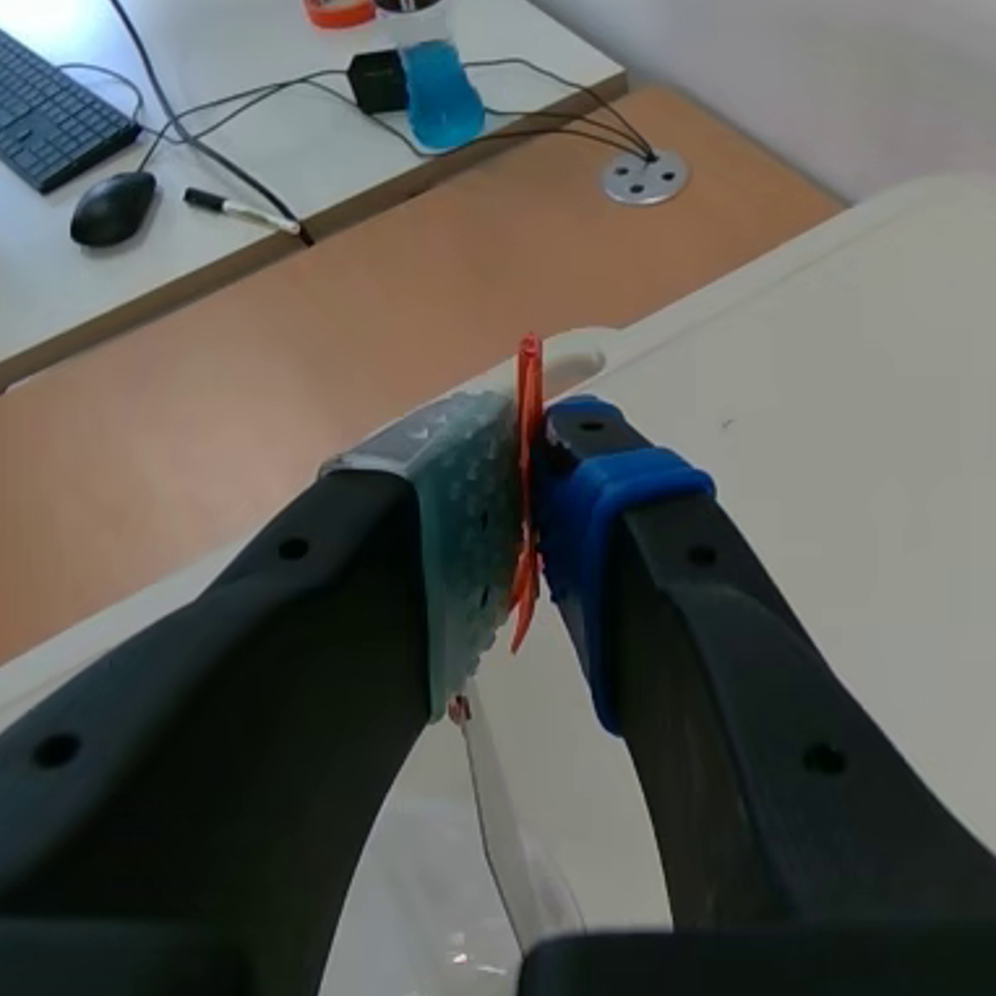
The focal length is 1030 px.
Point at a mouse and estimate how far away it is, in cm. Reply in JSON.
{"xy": [113, 212], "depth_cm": 90.0}
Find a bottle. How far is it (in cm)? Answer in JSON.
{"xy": [418, 11], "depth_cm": 85.5}
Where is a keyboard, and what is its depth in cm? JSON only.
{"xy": [27, 102], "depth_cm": 106.2}
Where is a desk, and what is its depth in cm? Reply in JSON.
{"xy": [43, 314], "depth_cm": 84.5}
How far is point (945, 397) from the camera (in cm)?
41.4
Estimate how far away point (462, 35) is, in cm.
106.8
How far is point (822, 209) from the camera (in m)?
0.838
